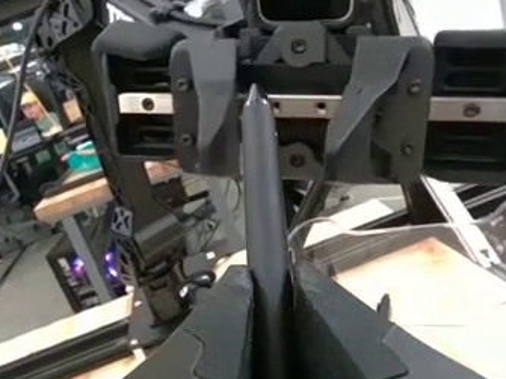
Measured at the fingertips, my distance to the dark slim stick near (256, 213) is 17mm.
